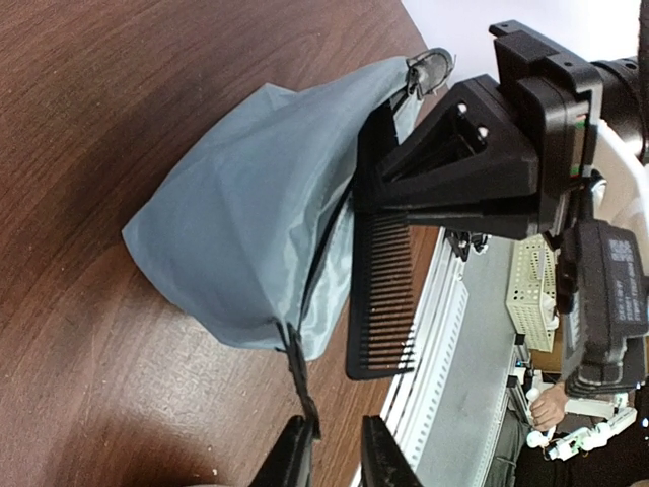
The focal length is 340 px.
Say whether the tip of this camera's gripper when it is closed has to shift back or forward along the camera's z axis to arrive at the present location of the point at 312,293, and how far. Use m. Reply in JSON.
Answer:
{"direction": "forward", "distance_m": 0.029}

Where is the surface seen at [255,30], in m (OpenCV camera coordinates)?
(-0.060, -0.170, 0.218)

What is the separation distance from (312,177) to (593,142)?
10.9 cm

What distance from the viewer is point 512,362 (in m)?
0.743

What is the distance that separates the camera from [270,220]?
4.33 inches

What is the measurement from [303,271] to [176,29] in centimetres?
18.4

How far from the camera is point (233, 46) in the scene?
0.672 feet

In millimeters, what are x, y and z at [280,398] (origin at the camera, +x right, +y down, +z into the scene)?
(-37, 102, 225)

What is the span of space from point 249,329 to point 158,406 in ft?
0.338

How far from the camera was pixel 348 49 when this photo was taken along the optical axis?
0.304 m

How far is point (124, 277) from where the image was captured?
15.3 centimetres

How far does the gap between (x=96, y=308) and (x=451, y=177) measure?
0.173 meters

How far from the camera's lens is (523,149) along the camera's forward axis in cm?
10.3

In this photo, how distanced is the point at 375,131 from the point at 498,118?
63 millimetres

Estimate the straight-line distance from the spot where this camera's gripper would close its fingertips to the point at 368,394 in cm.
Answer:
22.5

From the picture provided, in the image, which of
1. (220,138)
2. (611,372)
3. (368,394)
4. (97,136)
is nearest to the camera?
(611,372)

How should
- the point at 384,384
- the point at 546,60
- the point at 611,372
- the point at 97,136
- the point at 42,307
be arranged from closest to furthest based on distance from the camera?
the point at 611,372 < the point at 546,60 < the point at 42,307 < the point at 97,136 < the point at 384,384

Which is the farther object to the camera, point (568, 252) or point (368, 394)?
point (368, 394)

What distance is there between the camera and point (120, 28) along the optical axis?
0.144 metres

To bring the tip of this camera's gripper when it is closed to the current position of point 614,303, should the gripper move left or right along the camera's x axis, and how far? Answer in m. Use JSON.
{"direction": "right", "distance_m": 0.074}

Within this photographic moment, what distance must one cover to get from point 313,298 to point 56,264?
126mm

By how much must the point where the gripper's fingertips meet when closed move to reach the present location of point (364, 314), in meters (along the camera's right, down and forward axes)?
(0.010, -0.031, 0.029)

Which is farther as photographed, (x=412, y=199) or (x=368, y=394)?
(x=368, y=394)

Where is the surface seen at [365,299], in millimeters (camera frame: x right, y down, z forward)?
(12, 17, 125)

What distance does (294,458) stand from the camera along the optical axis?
70 millimetres

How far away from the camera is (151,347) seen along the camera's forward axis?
0.161 meters
